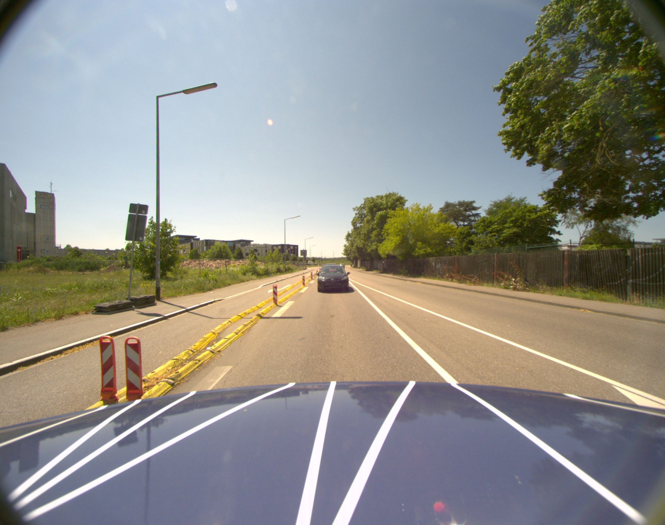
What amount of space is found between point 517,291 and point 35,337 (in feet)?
57.9

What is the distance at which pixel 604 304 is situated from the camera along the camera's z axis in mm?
8681

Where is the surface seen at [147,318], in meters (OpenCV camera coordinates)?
(-5.60, 1.61, 7.04)

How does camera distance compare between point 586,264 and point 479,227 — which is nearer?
point 586,264

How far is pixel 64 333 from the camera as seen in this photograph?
555 centimetres

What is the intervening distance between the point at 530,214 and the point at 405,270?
47.0 meters

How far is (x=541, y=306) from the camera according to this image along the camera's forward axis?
29.5ft

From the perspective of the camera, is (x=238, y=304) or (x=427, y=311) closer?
(x=427, y=311)

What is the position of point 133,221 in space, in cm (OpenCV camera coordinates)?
(-659, -142, 770)

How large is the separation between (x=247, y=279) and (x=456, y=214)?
68.1 meters

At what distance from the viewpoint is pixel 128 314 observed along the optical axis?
24.7 feet

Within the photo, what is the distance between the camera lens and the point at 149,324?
6381 millimetres

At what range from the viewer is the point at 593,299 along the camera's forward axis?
9.14 meters

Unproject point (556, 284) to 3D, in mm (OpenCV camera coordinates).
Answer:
(10387, 905, 10918)

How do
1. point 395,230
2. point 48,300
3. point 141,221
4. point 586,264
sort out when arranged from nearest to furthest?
point 141,221 < point 48,300 < point 586,264 < point 395,230

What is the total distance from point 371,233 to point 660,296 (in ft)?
97.9

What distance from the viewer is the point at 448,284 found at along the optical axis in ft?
56.7

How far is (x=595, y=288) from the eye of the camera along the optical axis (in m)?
9.39

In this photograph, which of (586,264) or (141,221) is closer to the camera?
(141,221)

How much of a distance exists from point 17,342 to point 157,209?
603cm

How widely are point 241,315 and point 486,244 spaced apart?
197 ft

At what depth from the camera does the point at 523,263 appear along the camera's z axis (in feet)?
41.4

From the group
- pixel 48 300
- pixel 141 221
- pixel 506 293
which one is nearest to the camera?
pixel 141 221
